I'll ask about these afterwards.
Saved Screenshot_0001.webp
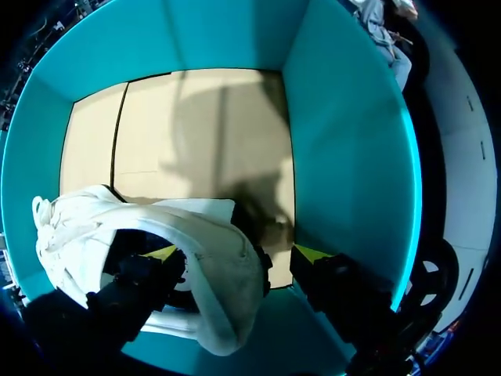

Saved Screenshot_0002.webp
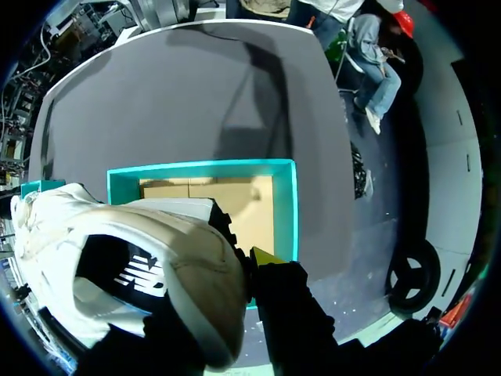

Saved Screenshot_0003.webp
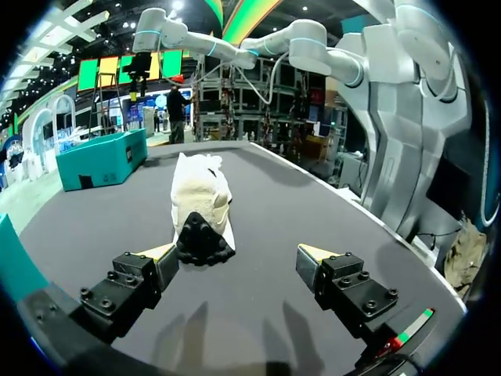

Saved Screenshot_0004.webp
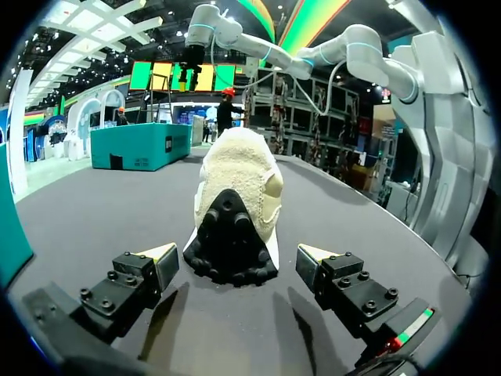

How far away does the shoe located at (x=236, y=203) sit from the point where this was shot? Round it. Close to 0.10 m.
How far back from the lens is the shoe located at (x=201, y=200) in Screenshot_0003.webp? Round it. Its depth is about 0.18 m.
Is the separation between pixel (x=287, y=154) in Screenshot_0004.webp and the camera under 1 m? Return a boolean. False
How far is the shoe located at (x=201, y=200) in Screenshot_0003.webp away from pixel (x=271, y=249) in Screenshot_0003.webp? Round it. I'd say 0.13 m.
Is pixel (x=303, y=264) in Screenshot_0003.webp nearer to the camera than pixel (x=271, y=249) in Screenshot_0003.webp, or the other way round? Pretty sure it's pixel (x=303, y=264) in Screenshot_0003.webp.
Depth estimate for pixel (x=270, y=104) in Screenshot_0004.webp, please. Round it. 2.14 m or so.
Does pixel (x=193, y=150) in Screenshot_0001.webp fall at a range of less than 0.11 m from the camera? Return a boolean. False
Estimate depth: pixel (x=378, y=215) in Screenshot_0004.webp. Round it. I'd estimate 0.28 m.
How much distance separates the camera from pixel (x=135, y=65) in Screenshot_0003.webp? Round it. That's 0.37 m.
